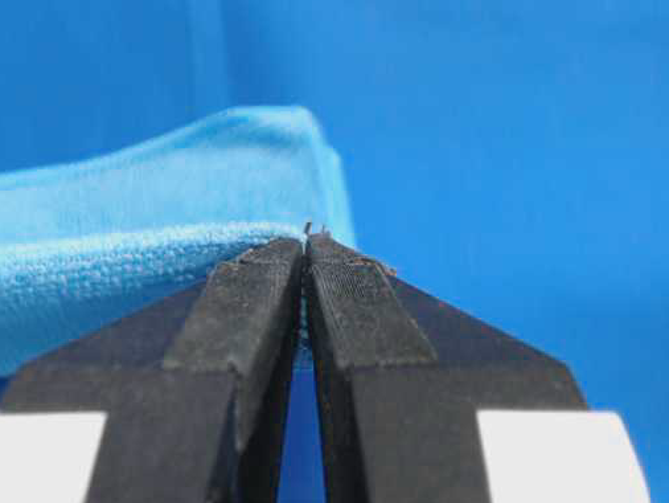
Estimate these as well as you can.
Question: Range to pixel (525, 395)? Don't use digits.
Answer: eight centimetres

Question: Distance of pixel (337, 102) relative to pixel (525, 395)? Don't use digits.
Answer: sixteen centimetres

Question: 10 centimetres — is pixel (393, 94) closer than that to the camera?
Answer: no

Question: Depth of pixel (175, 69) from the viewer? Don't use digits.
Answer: twenty-two centimetres

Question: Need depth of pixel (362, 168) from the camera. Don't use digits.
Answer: twenty-two centimetres

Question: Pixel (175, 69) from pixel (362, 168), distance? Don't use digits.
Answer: six centimetres

